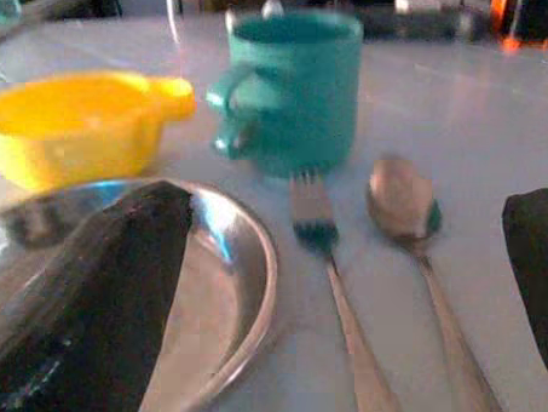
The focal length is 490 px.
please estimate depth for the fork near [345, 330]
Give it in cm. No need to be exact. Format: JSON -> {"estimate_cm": 22}
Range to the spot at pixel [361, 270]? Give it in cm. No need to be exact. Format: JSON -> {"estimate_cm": 25}
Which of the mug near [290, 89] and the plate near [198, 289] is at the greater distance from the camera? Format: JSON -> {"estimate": "mug"}
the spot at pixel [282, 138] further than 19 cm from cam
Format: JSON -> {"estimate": true}
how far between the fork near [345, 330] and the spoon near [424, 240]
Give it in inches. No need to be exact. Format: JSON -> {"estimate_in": 3}
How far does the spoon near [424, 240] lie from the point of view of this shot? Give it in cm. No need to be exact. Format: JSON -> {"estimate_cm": 26}
